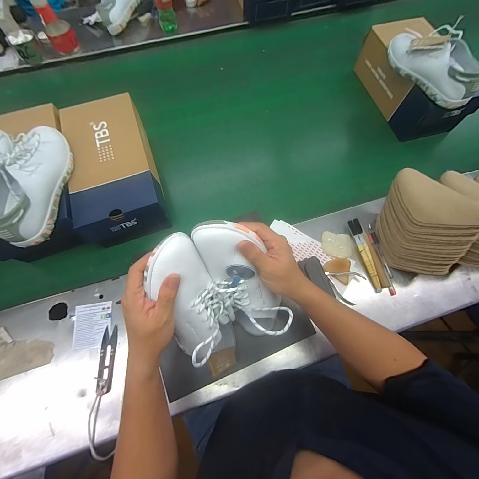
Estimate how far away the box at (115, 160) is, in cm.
56.3
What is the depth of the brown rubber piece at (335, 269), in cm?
52.4
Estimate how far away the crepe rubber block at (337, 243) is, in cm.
54.6
